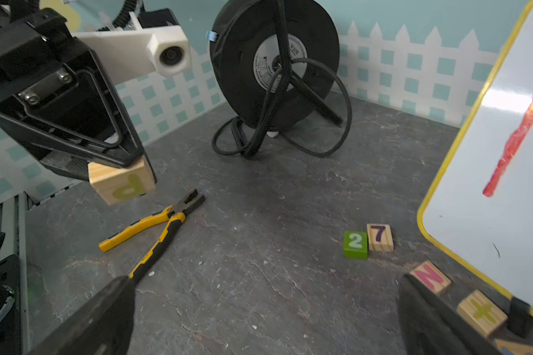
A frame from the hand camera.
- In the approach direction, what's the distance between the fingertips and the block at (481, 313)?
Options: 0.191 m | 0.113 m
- 0.113 m
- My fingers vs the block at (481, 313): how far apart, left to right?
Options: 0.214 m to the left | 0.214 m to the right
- 0.214 m to the right
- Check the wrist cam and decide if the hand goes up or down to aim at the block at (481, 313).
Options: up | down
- down
